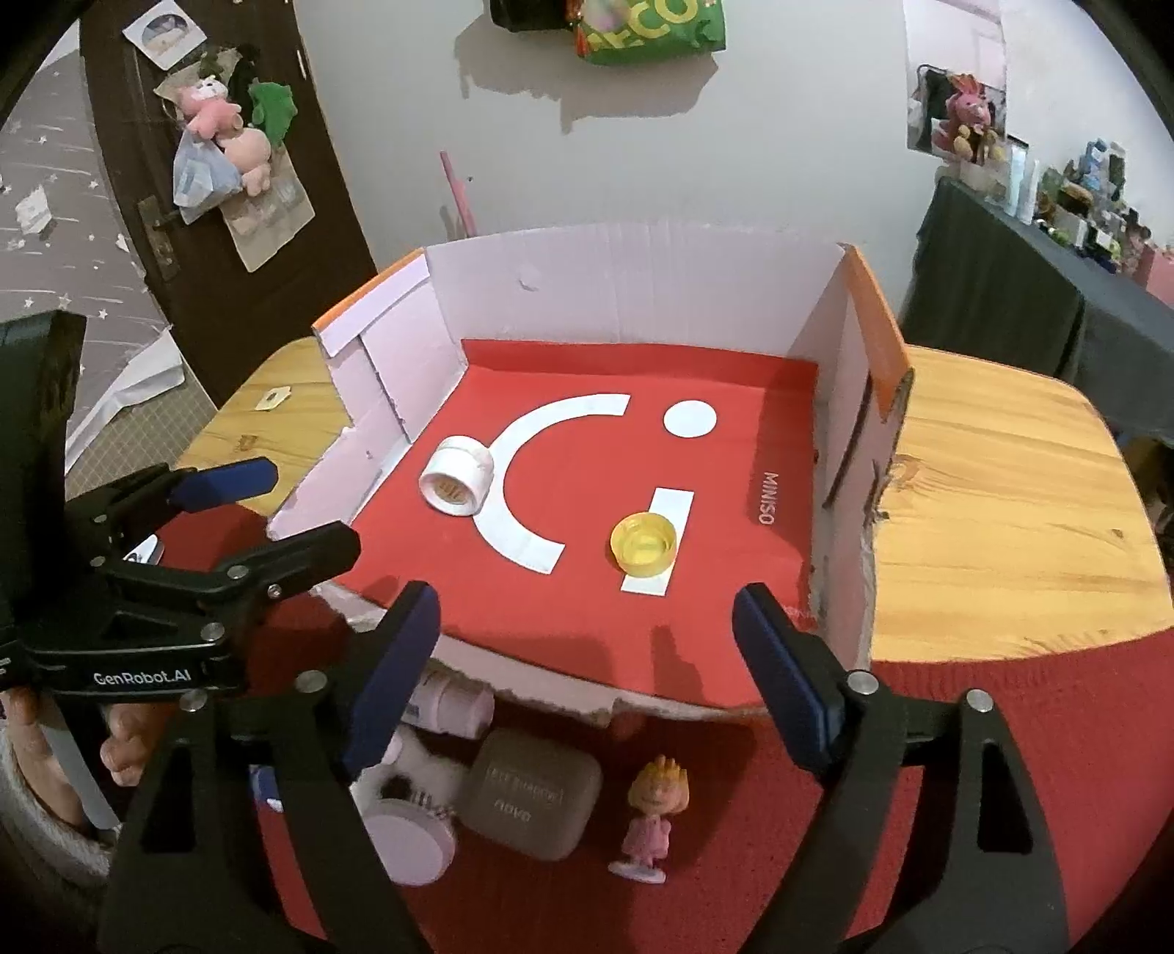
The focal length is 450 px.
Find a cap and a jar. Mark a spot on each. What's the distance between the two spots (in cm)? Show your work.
Cap: at (643, 543), depth ≈ 21.6 cm
Jar: at (458, 475), depth ≈ 22.7 cm
Difference across the image ≈ 9.9 cm
Depth difference = 22.7 - 21.6 = 1.1 cm
Total distance = √(difference across the image² + depth difference²) = √(9.9² + 1.1²) = 10.0 cm
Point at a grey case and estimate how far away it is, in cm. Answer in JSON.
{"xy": [530, 800], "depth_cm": 13.5}
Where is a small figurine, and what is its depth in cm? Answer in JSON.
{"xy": [649, 814], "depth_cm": 13.0}
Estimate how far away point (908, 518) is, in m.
0.203
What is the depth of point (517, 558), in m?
0.226
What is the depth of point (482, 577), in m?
0.222
